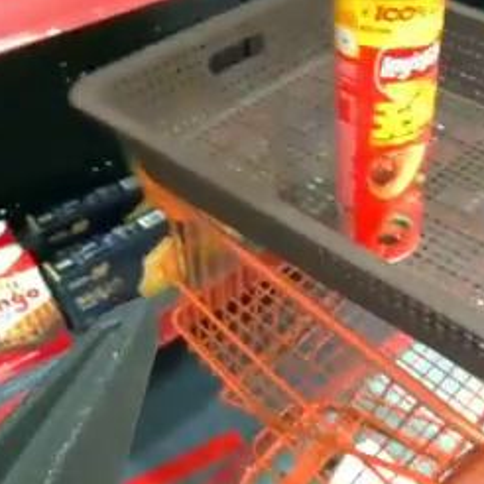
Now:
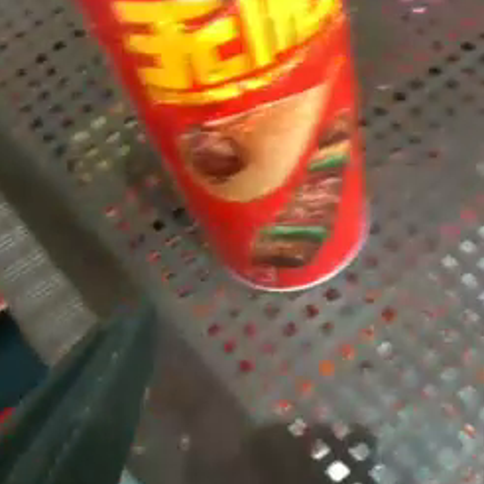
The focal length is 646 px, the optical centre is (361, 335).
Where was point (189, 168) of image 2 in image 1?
[368, 178]
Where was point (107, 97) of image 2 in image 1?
[257, 189]
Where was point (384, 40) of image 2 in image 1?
hidden
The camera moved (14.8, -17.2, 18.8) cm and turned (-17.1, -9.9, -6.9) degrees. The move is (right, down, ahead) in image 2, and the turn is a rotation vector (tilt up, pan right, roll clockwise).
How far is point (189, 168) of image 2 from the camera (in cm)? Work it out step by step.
In image 1: (368, 178)
Lens distortion: small
Corrected for the turn = (368, 178) rotated by (17.1, 9.9, 6.9) degrees = (525, -46)
Shift in x = 525 − 189 = 336 px
Pixels from centre = 525 − 361 = 164 px
Depth = (focal length × move right − pixels from centre × move ahead) ÷ shift = (646 × 14.8 − 164 × 18.8) ÷ 336 = (9560.8 − 3083.2) ÷ 336 = 6477.6 ÷ 336 = 19.3 cm
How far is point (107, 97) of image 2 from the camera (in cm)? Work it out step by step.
In image 1: (257, 189)
Lens distortion: small
Corrected for the turn = (257, 189) rotated by (17.1, 9.9, 6.9) degrees = (397, -39)
Shift in x = 397 − 107 = 290 px
Pixels from centre = 397 − 361 = 36 px
Depth = (focal length × move right − pixels from centre × move ahead) ÷ shift = (646 × 14.8 − 36 × 18.8) ÷ 290 = (9560.8 − 676.8) ÷ 290 = 8884 ÷ 290 = 30.6 cm
